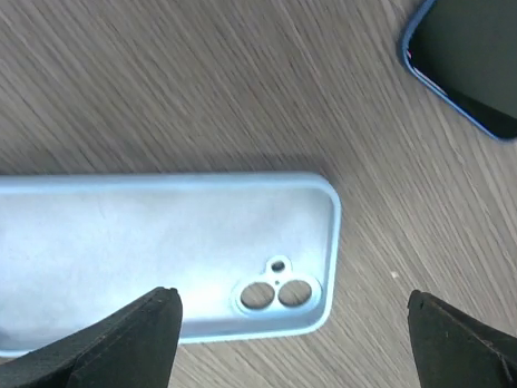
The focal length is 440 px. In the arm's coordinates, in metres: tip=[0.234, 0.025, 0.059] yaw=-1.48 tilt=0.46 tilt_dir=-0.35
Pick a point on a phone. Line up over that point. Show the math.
Phone: at (496, 45)
Going straight down, the gripper lands at: (272, 243)
Gap right in the image ≈ 0.086 m
Gap up in the image ≈ 0.078 m
Image right, in the arm's axes = (cos(yaw), sin(yaw)) = (cos(-1.48), sin(-1.48)) = (0.091, -0.996)
Image up, in the arm's axes = (-sin(yaw), cos(yaw)) = (0.996, 0.091)
Move = gap right × image right + gap up × image up = 0.086 × (0.091, -0.996) + 0.078 × (0.996, 0.091) = (0.086, -0.079) m
New position = tip + move = (0.234, 0.025) + (0.086, -0.079) = (0.320, -0.054) m
Length of the move = √(0.086² + (-0.079)²) = 0.117 m
Lined up already (within 0.02 m)? 0.117 ≥ 0.02, so no
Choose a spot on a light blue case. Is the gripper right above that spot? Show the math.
Light blue case: at (48, 252)
Going straight down, the gripper lands at: (272, 243)
Gap right in the image ≈ -0.090 m
Gap up in the image ≈ 0.004 m
Image right, in the arm's axes = (cos(yaw), sin(yaw)) = (cos(-1.48), sin(-1.48)) = (0.091, -0.996)
Image up, in the arm's axes = (-sin(yaw), cos(yaw)) = (0.996, 0.091)
Move = gap right × image right + gap up × image up = -0.090 × (0.091, -0.996) + 0.004 × (0.996, 0.091) = (-0.004, 0.090) m
New position = tip + move = (0.234, 0.025) + (-0.004, 0.090) = (0.230, 0.115) m
Length of the move = √((-0.004)² + 0.090²) = 0.090 m
Lined up (within 0.02 m)? 0.090 ≥ 0.02, so no
